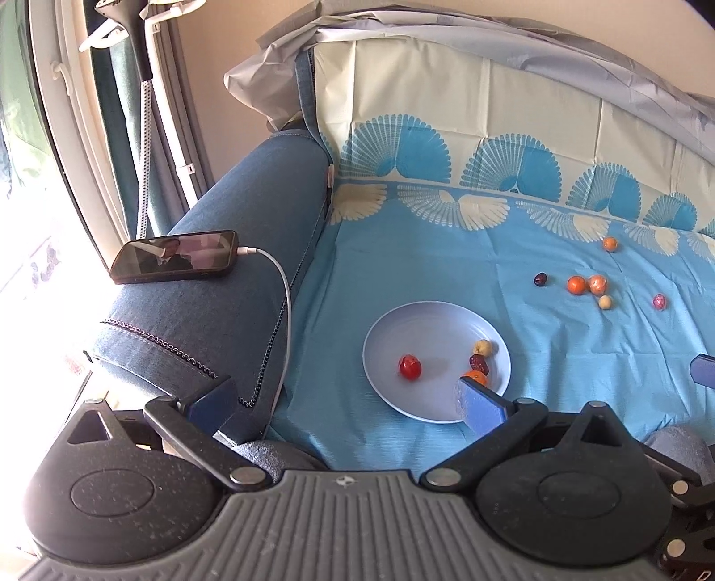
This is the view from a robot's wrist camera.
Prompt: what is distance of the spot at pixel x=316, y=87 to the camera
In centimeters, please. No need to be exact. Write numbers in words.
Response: sixty-seven centimetres

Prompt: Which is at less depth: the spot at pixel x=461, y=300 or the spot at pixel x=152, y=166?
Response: the spot at pixel x=461, y=300

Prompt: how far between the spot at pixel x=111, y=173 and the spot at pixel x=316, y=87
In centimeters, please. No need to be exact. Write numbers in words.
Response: sixty-seven centimetres

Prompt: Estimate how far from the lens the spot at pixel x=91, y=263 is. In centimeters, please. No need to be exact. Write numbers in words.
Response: eighty-eight centimetres

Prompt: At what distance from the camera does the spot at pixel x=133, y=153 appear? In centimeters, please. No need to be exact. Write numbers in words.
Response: sixty-seven centimetres

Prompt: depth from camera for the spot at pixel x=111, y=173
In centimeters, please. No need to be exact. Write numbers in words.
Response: seventy-eight centimetres

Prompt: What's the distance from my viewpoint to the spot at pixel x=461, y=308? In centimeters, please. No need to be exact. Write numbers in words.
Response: forty-seven centimetres

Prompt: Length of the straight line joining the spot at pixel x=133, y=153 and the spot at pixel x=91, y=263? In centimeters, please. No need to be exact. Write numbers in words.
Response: forty-five centimetres

